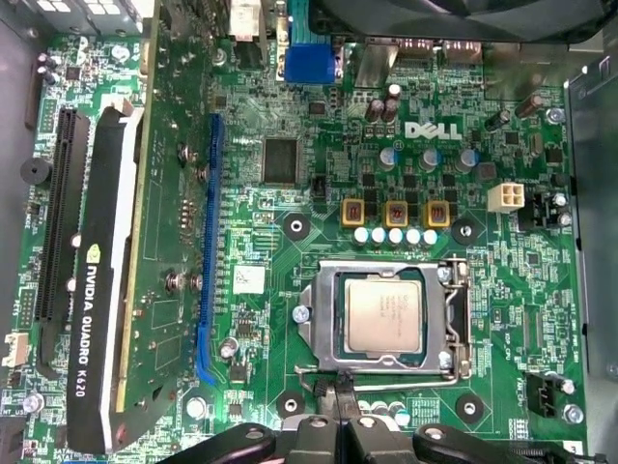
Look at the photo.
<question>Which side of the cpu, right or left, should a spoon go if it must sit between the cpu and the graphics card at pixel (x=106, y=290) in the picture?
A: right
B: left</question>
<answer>B</answer>
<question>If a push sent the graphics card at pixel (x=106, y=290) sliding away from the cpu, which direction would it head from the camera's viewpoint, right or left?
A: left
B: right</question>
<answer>A</answer>
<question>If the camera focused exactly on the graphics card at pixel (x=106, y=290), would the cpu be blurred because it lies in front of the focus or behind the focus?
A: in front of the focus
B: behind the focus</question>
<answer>B</answer>
